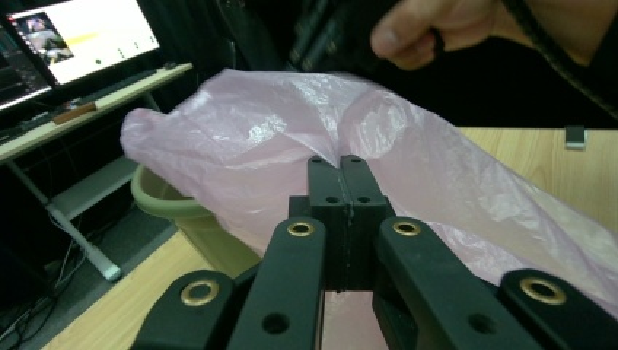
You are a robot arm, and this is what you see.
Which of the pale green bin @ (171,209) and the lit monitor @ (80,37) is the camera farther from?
the lit monitor
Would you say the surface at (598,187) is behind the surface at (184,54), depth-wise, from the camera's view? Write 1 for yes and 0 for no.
0
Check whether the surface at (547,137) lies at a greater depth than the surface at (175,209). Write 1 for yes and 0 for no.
1
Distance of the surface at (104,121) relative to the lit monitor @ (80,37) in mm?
450 mm
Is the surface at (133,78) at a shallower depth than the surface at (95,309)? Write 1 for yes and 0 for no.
0
